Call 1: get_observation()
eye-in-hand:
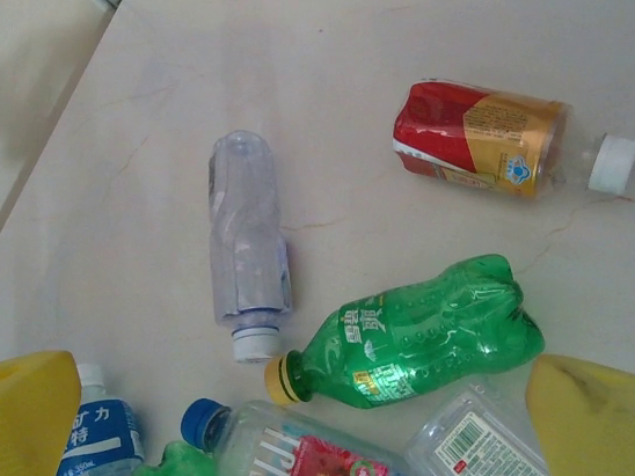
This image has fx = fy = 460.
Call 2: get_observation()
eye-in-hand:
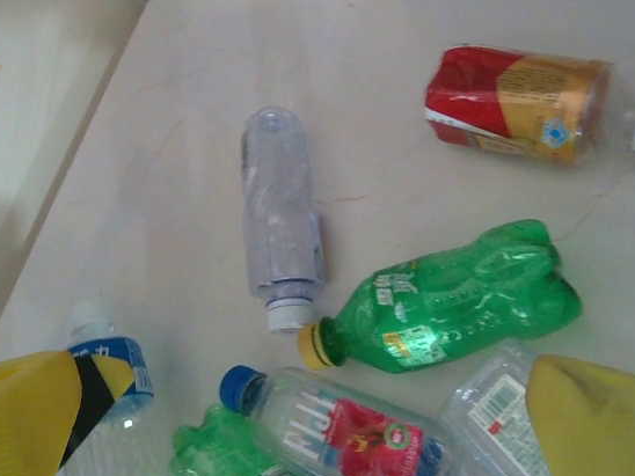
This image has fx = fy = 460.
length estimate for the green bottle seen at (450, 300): 16 cm
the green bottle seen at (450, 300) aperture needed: 6 cm
